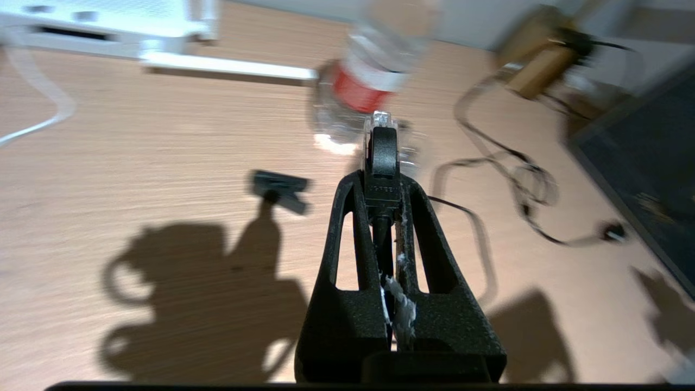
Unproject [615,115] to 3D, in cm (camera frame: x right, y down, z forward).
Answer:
(43.1, -13.4, 54.6)

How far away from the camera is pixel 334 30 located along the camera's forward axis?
54.1 cm

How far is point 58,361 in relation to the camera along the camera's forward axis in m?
0.244

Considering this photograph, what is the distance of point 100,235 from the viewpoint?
11.59 inches

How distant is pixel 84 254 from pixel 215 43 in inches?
11.52

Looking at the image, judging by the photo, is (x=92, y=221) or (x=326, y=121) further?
(x=326, y=121)

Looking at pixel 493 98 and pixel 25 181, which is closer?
pixel 25 181

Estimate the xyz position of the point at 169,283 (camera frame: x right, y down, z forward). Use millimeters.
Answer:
(-147, 70, 294)

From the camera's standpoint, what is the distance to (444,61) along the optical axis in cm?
64.0

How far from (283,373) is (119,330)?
130 millimetres

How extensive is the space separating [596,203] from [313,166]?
1.617ft

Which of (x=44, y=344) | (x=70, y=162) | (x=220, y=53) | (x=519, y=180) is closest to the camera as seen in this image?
(x=44, y=344)

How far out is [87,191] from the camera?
1.015 feet

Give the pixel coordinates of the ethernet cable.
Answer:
(65,107)

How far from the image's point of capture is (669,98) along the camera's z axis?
48.7cm

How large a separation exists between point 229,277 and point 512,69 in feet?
1.977

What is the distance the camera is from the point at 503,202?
1.628ft

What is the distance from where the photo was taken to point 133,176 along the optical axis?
0.331m
